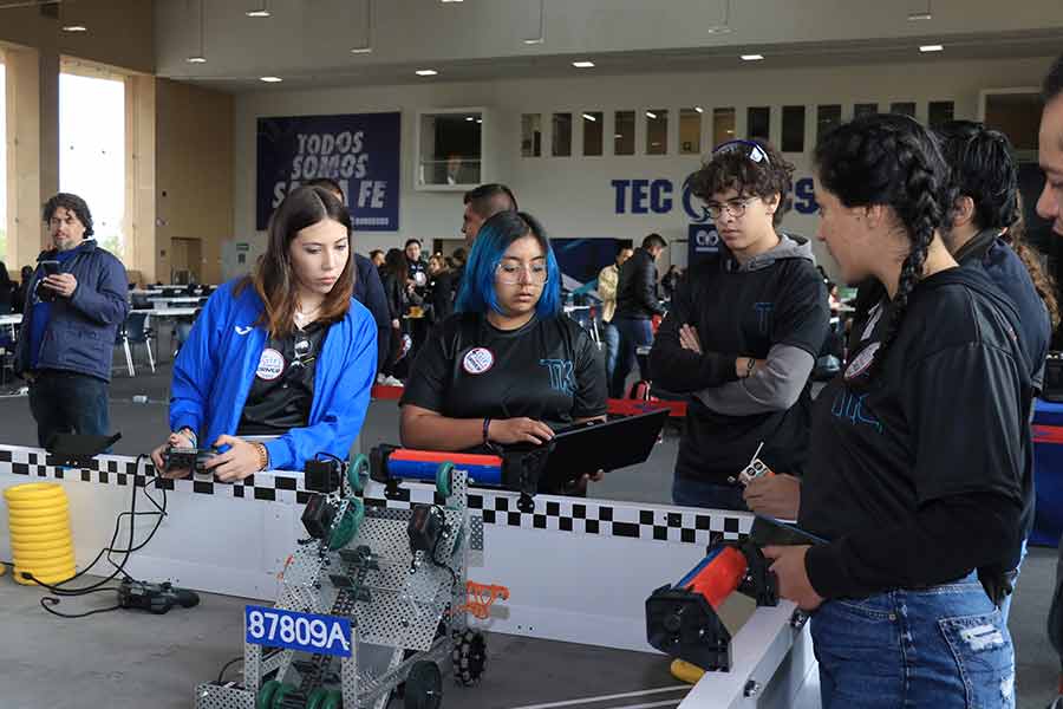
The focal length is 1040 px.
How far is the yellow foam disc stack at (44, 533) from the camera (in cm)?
321.7
